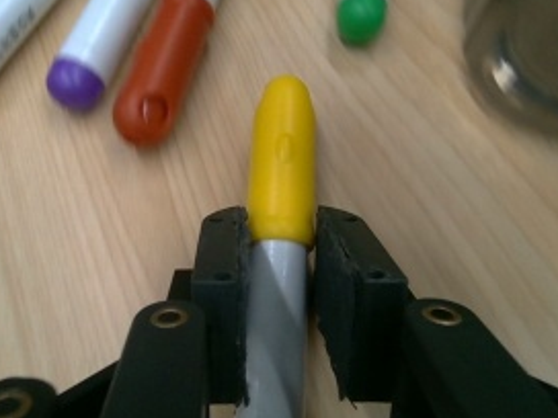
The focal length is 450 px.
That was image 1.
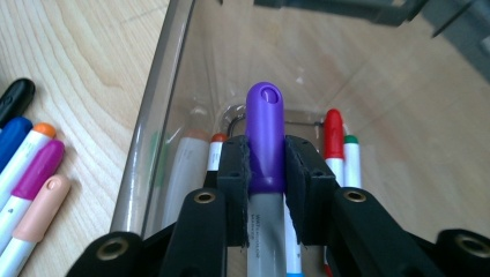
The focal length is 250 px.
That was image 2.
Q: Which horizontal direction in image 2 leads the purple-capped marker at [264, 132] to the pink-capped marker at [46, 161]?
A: left
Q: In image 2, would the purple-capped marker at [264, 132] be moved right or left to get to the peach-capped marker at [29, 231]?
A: left
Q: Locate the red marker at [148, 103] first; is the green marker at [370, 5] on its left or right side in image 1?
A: right
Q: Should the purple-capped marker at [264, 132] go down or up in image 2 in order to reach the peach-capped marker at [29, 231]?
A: down
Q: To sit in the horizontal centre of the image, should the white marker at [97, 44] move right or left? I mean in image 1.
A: right
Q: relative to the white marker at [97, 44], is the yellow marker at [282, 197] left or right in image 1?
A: right
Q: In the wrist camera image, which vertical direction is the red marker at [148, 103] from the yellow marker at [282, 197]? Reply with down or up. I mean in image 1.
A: up
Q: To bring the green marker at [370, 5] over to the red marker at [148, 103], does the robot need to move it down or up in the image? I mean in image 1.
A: down
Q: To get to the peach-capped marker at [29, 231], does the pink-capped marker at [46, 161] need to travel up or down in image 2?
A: down
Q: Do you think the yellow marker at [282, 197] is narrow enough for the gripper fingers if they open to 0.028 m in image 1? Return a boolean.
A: true
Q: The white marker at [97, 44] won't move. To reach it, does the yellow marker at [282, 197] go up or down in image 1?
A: up
